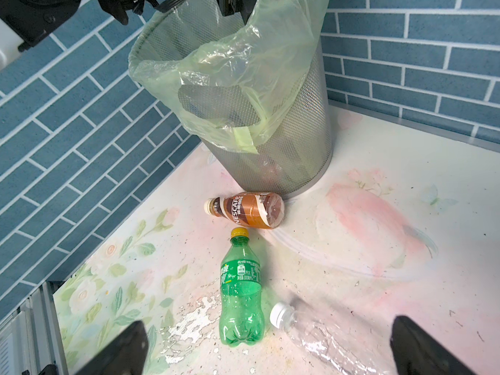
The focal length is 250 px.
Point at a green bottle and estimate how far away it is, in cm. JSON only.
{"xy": [241, 323], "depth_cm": 32.7}
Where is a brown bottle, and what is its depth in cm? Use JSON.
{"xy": [256, 210], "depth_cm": 40.7}
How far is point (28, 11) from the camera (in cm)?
17.9
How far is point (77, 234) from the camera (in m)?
0.604
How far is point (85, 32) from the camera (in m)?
0.473
